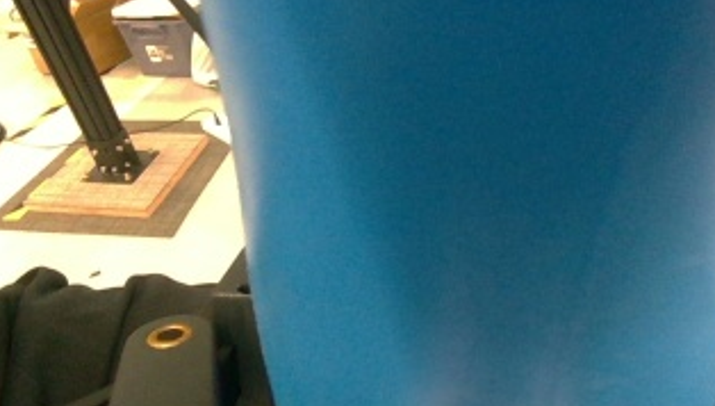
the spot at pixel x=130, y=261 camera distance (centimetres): 134
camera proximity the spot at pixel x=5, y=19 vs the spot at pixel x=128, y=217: spot at pixel x=128, y=217
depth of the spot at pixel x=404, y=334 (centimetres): 5
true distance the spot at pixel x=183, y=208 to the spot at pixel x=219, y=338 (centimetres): 151
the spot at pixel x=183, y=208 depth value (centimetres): 151
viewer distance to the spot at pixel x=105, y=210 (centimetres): 153
